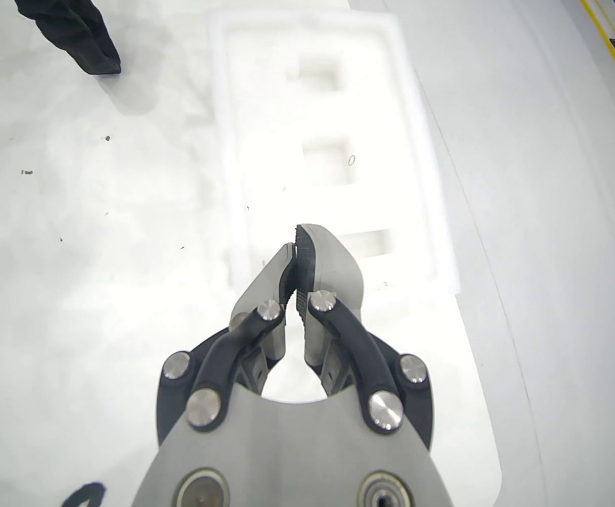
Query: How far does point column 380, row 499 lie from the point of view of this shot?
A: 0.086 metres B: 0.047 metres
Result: B
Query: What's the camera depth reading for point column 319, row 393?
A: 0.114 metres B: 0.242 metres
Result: B
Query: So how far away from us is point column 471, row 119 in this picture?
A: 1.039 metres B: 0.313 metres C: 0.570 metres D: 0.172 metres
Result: A
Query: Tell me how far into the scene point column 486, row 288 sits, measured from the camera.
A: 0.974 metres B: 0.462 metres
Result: A
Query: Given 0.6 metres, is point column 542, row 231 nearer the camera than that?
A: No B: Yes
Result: A
